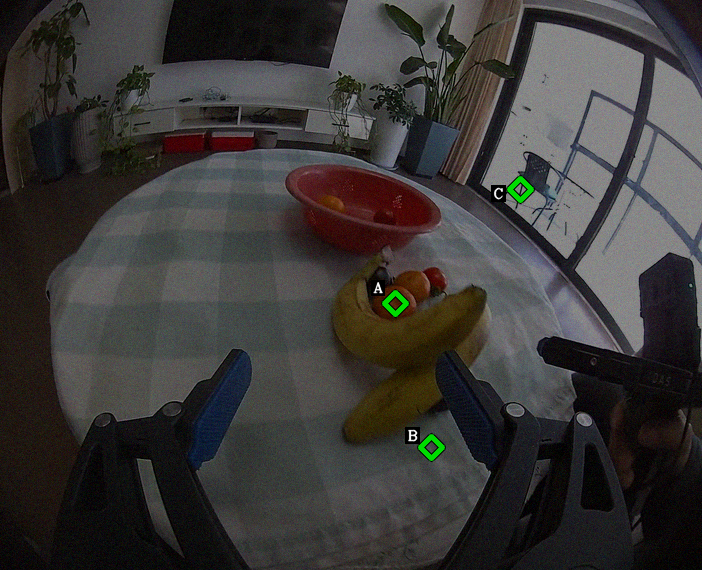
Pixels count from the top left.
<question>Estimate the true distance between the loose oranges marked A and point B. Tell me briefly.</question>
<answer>About 12.3 centimetres apart.</answer>
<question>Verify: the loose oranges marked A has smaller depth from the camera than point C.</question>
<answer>yes</answer>
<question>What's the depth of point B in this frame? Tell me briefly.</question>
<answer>15.9 centimetres from the camera.</answer>
